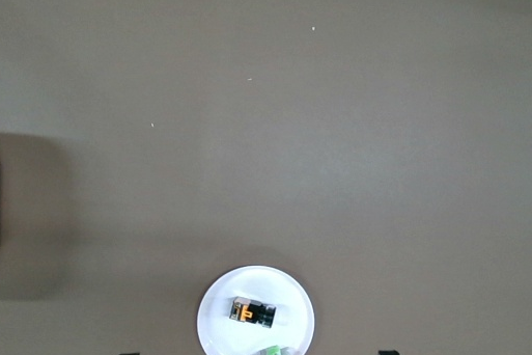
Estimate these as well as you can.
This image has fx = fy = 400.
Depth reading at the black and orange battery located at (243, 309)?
24.1 inches
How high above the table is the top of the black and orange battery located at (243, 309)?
1.4 inches
